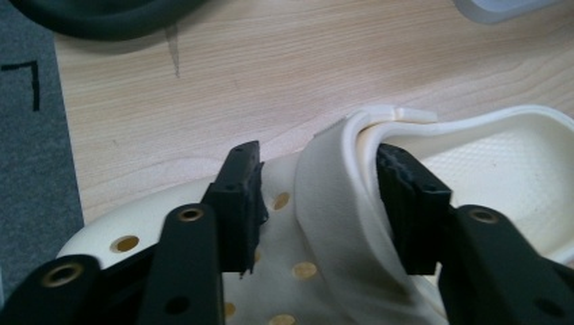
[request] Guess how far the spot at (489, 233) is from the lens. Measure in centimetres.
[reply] 6.3 cm.
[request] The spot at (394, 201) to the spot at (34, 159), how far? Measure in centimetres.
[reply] 102.4 cm.
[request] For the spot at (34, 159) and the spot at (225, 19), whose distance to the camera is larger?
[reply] The spot at (34, 159).
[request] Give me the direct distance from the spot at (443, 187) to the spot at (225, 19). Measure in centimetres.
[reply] 18.4 cm.
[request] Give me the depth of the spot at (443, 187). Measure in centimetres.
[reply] 7.4 cm.
